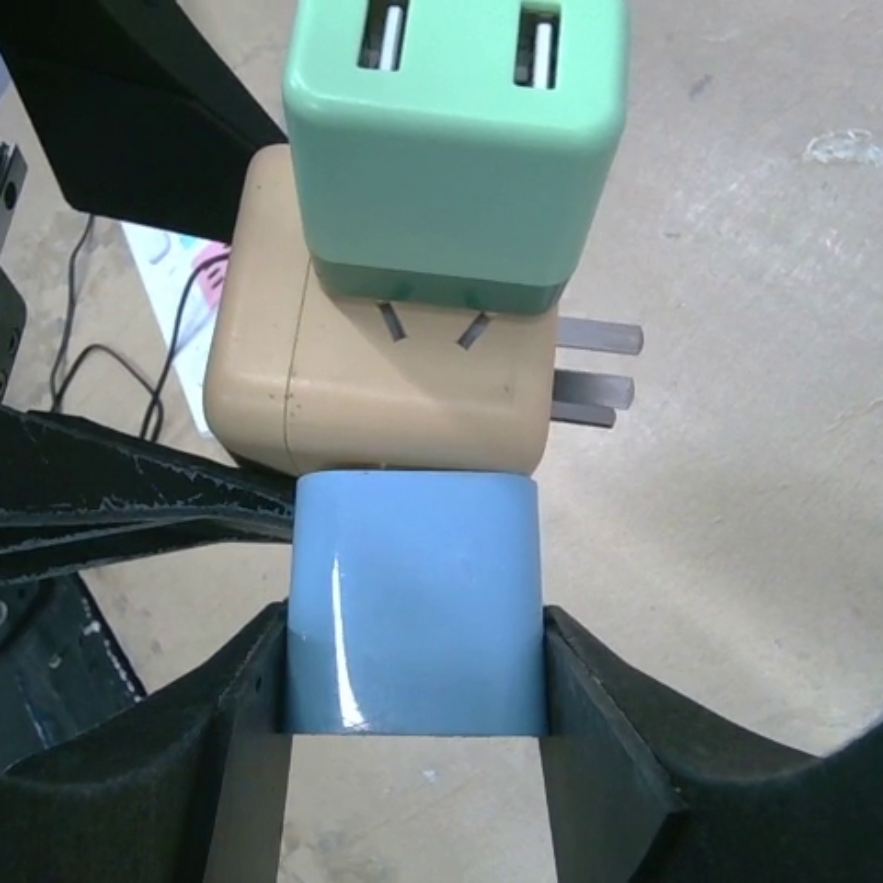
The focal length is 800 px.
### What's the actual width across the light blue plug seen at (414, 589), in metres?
0.04 m

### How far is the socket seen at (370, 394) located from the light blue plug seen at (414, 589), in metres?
0.03 m

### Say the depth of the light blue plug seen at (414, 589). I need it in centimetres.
12 cm

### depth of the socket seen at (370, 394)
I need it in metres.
0.13 m

